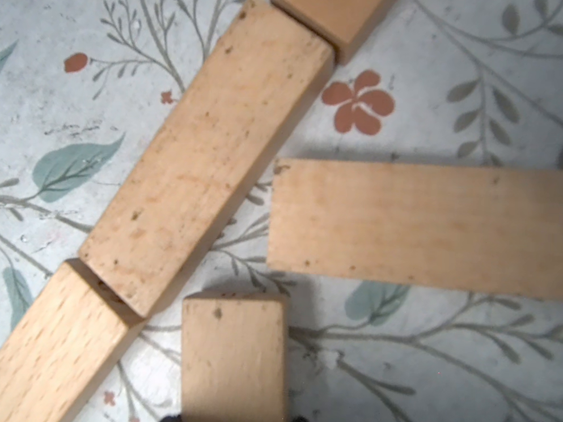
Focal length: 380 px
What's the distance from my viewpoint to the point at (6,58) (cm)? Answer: 11.4 cm
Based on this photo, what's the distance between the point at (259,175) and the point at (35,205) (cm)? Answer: 7.0 cm
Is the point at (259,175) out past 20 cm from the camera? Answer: No
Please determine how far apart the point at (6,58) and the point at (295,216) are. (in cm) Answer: 10.6 cm
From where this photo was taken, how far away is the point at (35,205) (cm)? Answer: 10.9 cm
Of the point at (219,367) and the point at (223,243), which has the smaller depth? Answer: The point at (219,367)
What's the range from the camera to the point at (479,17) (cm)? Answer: 10.1 cm
